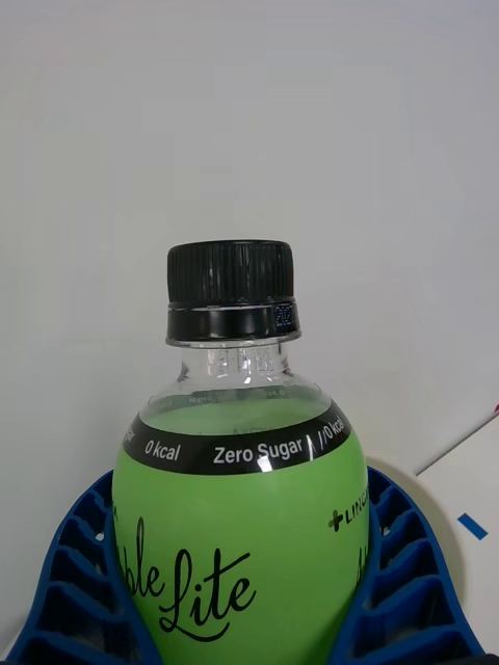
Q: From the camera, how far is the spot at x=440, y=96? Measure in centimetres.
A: The camera is 37.5 centimetres from the spot at x=440, y=96.
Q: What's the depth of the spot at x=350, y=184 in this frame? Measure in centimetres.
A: Roughly 35.1 centimetres from the viewpoint.
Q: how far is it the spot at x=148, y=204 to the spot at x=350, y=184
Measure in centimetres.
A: roughly 18.1 centimetres
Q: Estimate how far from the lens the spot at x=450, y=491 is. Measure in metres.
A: 0.631 metres from the camera.
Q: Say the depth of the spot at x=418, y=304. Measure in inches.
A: Close to 18.5 inches.
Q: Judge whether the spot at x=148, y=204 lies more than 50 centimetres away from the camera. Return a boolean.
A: False
